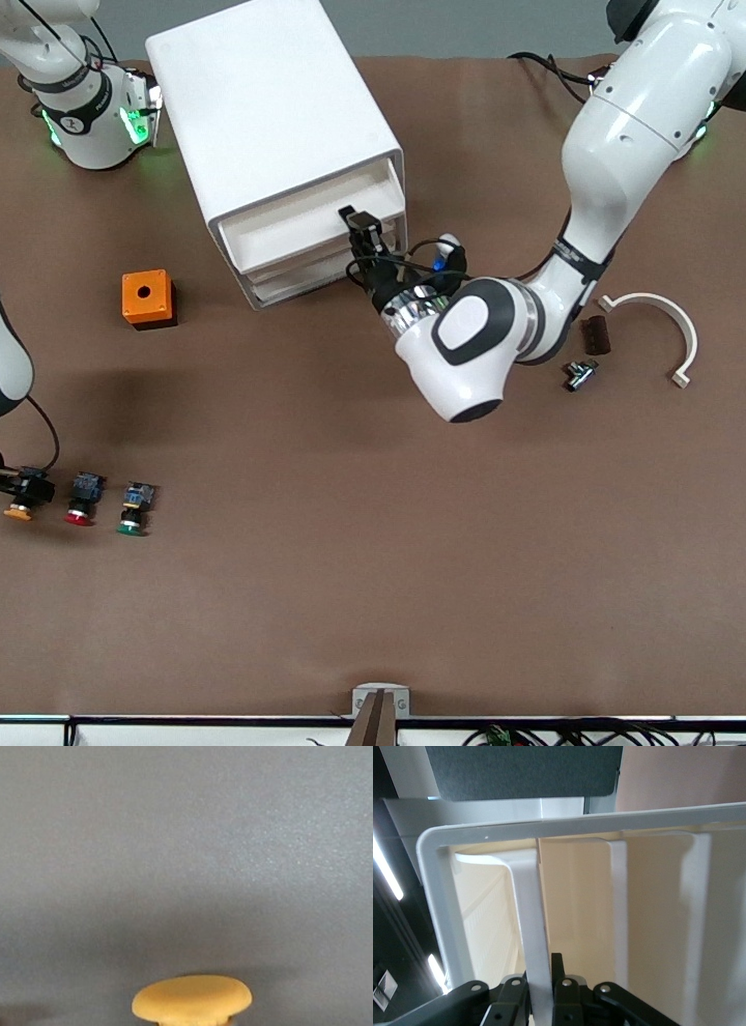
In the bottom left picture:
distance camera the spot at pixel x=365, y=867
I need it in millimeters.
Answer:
172 millimeters
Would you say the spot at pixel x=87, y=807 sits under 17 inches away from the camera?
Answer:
yes
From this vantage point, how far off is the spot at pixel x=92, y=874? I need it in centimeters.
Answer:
18.1 centimeters
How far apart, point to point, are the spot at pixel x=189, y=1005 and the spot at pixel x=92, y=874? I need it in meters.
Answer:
0.062 meters
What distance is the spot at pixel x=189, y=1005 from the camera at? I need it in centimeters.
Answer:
15.3 centimeters
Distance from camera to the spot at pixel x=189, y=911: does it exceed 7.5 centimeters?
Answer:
yes
